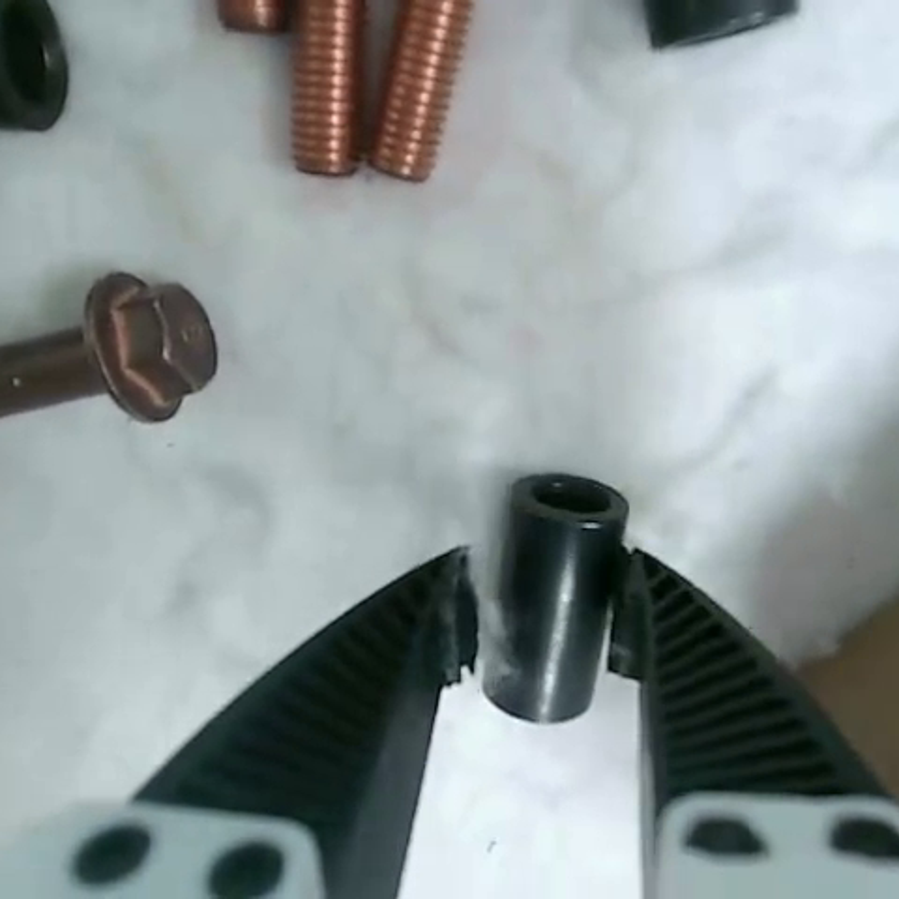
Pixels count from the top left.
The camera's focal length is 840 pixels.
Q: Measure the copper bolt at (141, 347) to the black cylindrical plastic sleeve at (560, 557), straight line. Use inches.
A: 2.5 inches
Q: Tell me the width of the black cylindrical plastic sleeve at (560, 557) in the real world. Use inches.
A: 0.6 inches
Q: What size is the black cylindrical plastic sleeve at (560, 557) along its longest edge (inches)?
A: 1.5 inches
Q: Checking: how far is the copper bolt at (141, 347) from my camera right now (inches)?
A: 4.6 inches
